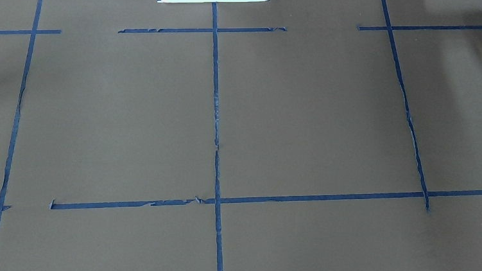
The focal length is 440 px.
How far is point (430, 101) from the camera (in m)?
0.95
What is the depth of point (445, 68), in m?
0.98
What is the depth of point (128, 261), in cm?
78.3
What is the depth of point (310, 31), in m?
1.01
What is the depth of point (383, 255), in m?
0.81
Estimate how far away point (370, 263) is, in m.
0.80
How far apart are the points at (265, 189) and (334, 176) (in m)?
0.14
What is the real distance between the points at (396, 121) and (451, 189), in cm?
17.2
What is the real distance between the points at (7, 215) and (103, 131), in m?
0.23
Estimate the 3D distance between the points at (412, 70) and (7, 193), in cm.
86.1
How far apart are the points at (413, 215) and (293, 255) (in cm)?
24.4
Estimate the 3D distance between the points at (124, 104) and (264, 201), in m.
0.35
